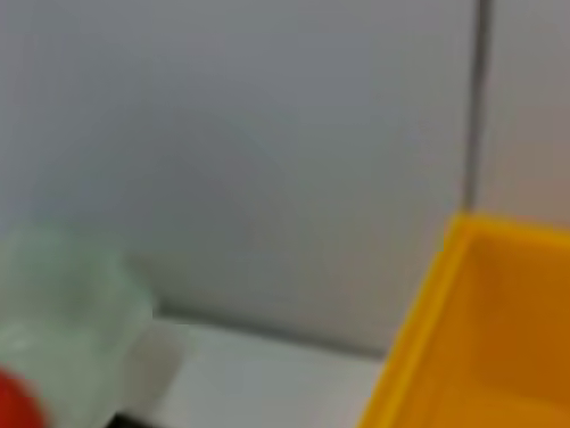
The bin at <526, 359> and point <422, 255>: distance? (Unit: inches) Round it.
3 inches

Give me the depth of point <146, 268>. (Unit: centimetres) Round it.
49 centimetres

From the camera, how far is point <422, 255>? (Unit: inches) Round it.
15 inches

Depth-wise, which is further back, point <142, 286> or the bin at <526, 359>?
point <142, 286>

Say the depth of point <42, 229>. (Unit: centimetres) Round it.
50 centimetres

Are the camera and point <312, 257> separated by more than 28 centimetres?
yes

